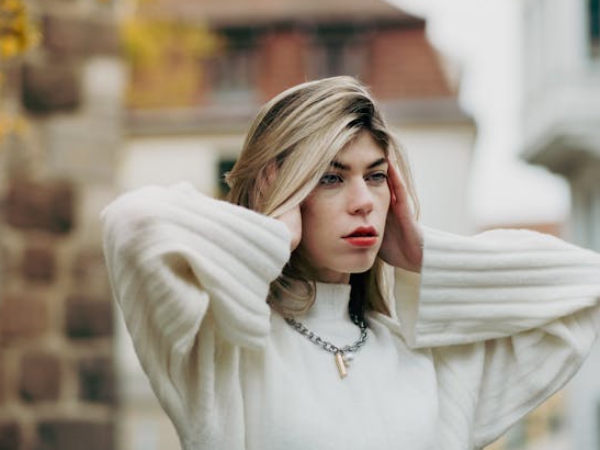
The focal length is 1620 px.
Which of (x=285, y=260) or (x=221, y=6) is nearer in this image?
(x=285, y=260)

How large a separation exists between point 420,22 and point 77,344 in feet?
84.1

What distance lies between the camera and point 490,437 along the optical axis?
135 inches

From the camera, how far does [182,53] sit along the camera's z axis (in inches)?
1384

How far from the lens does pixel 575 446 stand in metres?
32.4

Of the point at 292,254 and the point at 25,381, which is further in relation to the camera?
the point at 25,381

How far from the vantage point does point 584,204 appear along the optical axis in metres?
31.9

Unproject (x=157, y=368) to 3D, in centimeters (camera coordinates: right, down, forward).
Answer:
(-27, 27, 310)

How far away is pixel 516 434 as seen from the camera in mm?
53511

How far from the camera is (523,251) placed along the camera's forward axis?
3.36 metres

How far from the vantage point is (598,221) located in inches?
1213

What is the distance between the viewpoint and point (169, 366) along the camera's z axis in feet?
10.2

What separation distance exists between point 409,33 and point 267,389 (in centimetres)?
3248

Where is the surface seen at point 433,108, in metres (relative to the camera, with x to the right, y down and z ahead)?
(2.84, -2.48, 34.39)

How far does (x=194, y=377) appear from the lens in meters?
3.14

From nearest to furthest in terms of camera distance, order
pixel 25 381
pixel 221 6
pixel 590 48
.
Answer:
pixel 25 381 → pixel 590 48 → pixel 221 6

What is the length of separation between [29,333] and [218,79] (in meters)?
25.8

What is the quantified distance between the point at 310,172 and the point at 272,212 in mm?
109

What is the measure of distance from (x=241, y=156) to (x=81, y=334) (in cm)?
686

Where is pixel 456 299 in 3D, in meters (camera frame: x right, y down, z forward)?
(0.32, 0.15, 3.35)

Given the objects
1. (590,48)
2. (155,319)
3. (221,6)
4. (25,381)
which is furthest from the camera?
(221,6)

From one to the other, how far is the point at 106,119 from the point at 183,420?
7.35 meters

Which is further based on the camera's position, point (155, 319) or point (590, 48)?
point (590, 48)
